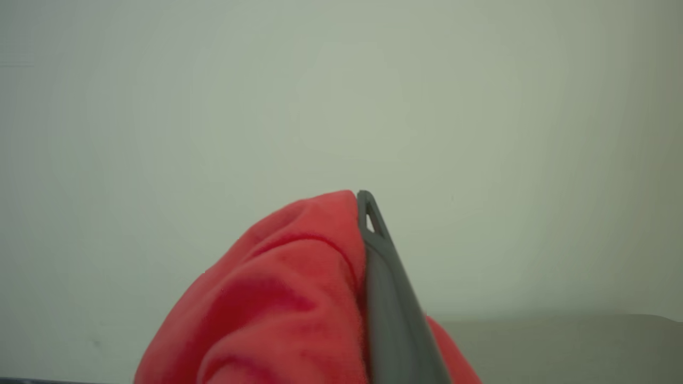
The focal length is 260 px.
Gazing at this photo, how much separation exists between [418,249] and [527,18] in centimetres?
48.4

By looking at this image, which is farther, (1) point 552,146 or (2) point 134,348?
(2) point 134,348

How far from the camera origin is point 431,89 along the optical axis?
495mm

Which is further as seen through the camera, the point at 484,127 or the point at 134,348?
the point at 134,348

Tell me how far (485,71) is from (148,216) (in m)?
0.74

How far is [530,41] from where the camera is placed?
0.47 metres

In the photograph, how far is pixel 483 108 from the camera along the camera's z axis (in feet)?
1.65

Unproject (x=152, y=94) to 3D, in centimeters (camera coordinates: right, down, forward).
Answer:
(-36.5, -18.6, 49.6)

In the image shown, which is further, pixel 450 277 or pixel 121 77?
pixel 450 277

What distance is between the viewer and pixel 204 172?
531 millimetres

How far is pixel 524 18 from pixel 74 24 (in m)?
0.81

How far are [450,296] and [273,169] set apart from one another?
48.5 centimetres

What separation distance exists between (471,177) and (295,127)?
0.37 meters

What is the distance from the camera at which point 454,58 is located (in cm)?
47.8

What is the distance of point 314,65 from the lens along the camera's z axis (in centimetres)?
48.0

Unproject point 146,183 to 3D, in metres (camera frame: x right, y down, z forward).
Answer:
(-0.408, -0.015, 0.540)

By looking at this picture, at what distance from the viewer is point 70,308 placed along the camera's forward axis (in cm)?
61.8

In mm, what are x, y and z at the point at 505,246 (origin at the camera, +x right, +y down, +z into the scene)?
(362, 123, 578)

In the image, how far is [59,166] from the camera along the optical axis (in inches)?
21.01

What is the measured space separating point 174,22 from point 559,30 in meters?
0.69

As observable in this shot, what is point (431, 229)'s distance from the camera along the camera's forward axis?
22.20 inches
